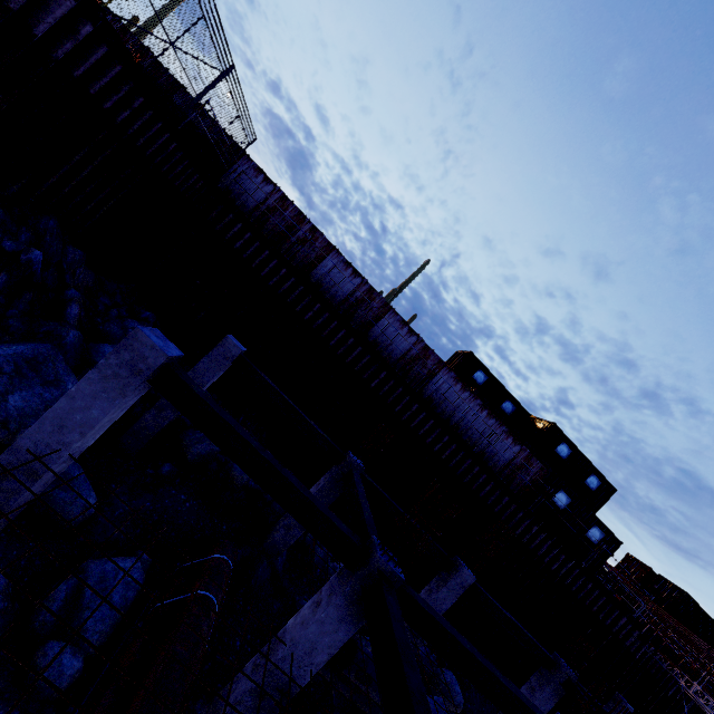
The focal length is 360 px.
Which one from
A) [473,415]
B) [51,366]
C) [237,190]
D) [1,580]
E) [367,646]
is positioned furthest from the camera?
[473,415]

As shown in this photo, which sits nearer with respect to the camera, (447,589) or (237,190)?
(447,589)

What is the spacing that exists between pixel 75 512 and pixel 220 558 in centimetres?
322

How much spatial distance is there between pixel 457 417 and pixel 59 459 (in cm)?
1634

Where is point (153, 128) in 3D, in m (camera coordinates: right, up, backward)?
(-5.52, 6.19, -9.68)

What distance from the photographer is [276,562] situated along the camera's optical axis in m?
10.9

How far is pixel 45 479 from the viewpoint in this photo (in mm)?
5234

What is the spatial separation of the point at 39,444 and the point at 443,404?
52.3ft

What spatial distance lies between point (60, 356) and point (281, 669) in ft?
27.3

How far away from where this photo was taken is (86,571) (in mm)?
6625

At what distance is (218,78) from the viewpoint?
10984 mm

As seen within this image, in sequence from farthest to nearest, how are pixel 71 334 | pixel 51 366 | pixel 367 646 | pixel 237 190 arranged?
pixel 237 190, pixel 367 646, pixel 71 334, pixel 51 366

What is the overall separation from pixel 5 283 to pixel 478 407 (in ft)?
59.4

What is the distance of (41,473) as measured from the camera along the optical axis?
5.05m

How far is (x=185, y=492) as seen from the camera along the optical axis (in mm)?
10016

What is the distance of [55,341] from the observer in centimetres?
888

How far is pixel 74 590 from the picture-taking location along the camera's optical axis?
249 inches

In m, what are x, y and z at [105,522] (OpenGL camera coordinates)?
(-5.73, -3.77, -8.12)

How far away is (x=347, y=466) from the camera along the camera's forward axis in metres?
10.6

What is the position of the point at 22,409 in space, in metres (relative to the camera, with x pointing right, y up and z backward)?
(-6.96, -1.10, -7.44)

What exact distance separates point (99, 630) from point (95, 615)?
0.27 metres

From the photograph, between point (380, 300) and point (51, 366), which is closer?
point (51, 366)

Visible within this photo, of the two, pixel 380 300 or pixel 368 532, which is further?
pixel 380 300
